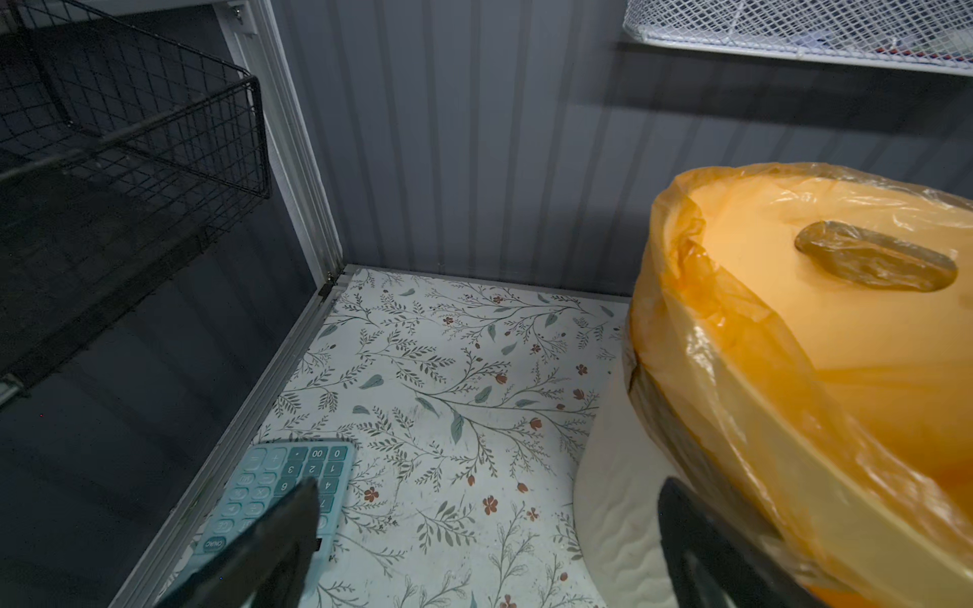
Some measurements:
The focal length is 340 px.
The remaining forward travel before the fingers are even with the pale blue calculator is 19.5 cm.
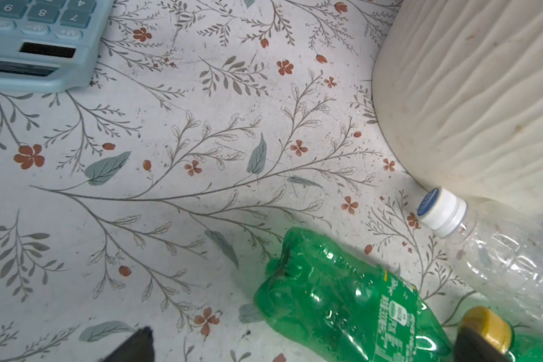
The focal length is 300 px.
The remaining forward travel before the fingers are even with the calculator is 18.1 cm.
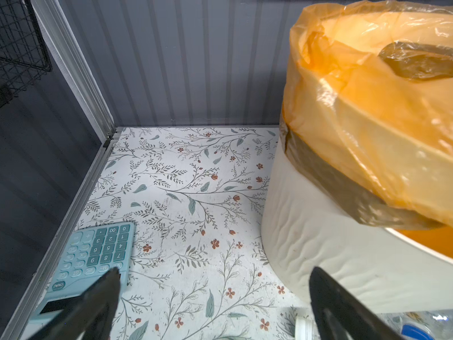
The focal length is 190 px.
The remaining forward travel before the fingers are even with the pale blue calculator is 18.8 cm.
